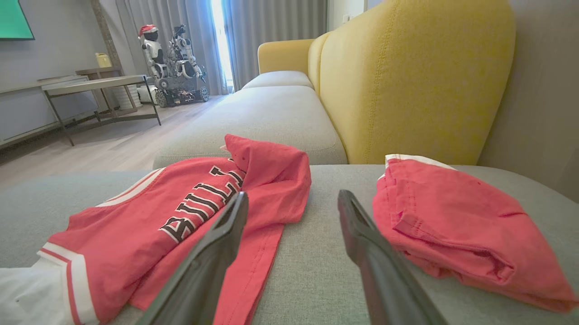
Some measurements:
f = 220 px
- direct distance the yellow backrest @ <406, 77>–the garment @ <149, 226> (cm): 51.3
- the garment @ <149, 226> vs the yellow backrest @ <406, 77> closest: garment
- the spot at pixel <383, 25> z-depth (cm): 43.9
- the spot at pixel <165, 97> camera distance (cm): 296.8
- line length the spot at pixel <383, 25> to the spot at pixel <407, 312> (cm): 54.0
